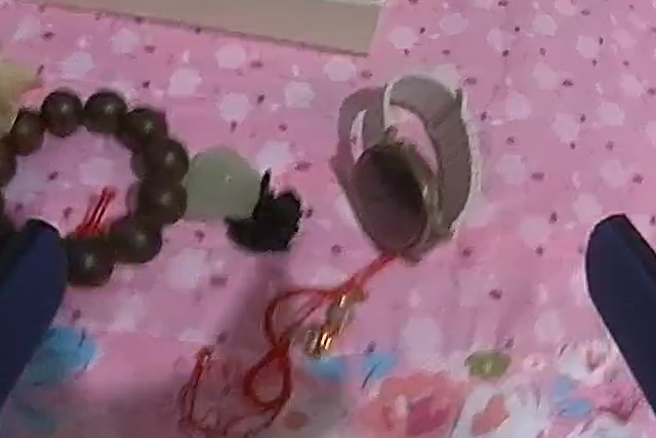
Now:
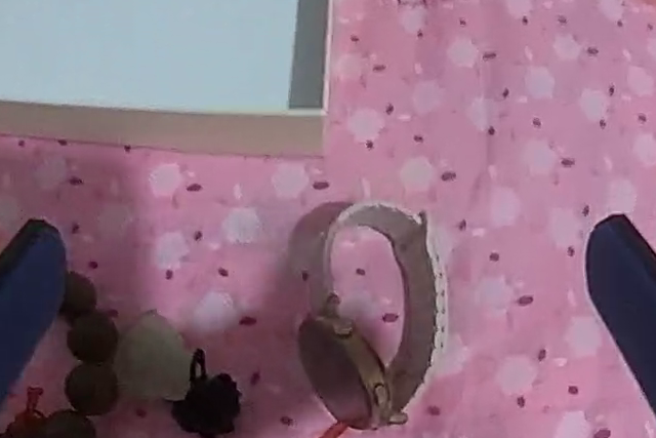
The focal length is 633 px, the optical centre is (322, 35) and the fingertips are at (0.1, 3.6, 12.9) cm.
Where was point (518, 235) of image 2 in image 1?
[530, 127]
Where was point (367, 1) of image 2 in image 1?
out of view
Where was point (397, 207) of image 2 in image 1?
[437, 81]
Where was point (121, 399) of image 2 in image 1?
[187, 211]
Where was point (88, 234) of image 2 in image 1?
[159, 89]
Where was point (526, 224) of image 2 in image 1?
[536, 120]
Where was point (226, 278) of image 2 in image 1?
[284, 131]
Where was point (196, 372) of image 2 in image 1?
[265, 189]
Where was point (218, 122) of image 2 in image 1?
[285, 0]
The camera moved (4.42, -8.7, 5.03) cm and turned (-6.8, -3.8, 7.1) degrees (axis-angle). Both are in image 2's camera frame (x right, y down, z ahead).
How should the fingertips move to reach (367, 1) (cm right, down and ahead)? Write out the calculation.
Match in image 1: out of view, so can't triangulate
Depth by eye ≈ 33.5 cm
Right of the camera = (x − centre x) × depth / focal length = (367 − 322) × 33.5 / 633 = 2.4 cm
Down from the camera = (y − centre y) × depth / focal length = (1 − 35) × 33.5 / 633 = -1.8 cm
From the fingertips = (right, down, depth) − fingertips = (2.4, -1.8, 33.5) − (0.1, 3.6, 12.9) = (2.3, -5.4, 20.6) cm
Between the fingers? no
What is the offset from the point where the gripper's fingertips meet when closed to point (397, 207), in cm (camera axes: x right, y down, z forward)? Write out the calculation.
Match in image 1: (437, 81)
Lens distortion: small
With the camera's turn undone = (437, 81) rotated by (6.8, 3.8, -7.1) degrees = (481, -11)
Parallax in y = -11 − 207 = -218 px
Pixels from centre = -11 − 35 = -46 px
Depth = (focal length × move down − pixels from centre × move ahead) / parallax = (633 × (-8.7) − (-46) × 5.03) / (-218) = (-5507.1 − (-231.38)) / (-218) = -5275.72 / (-218) = 24.2 cm
Right of the camera ≈ 3.0 cm
Down from the camera ≈ 6.8 cm
From the fingertips = (right, down, depth) − fingertips = (3.0, 6.8, 24.2) − (0.1, 3.6, 12.9) = (2.9, 3.2, 11.3) cm
Between the fingers? no
